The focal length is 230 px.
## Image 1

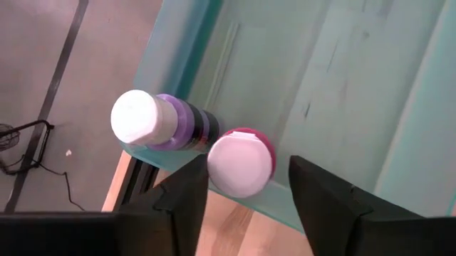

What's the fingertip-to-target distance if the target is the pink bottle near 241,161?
2.2 cm

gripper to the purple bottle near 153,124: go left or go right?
left

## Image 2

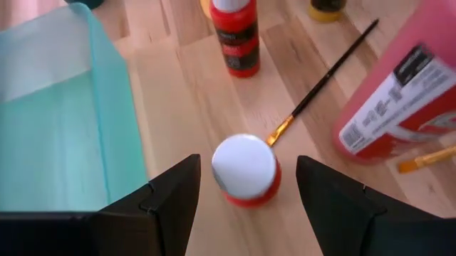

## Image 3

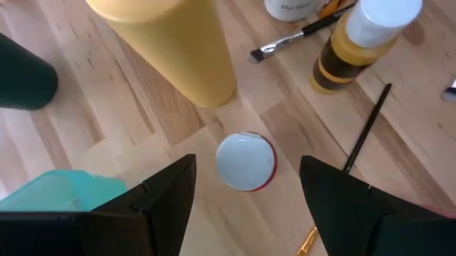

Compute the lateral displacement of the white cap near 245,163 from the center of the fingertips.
0.4 cm left

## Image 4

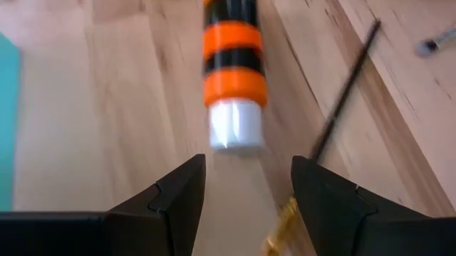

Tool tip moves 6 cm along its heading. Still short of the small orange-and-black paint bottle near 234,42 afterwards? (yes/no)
no

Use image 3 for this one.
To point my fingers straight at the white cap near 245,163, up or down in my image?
up

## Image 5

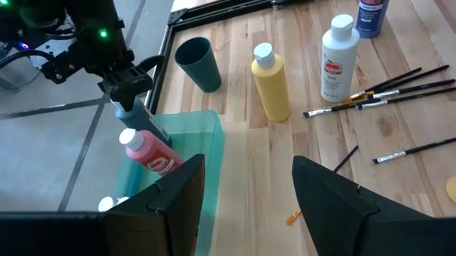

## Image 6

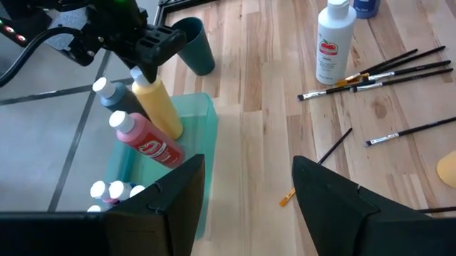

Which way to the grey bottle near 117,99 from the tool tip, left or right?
left

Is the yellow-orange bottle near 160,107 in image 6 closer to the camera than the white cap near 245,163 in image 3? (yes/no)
no

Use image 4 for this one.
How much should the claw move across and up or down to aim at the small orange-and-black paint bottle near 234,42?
0.8 cm left, then 5.7 cm up

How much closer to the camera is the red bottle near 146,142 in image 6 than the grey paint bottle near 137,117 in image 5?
5.3 cm

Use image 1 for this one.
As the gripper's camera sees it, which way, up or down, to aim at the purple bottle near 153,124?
up

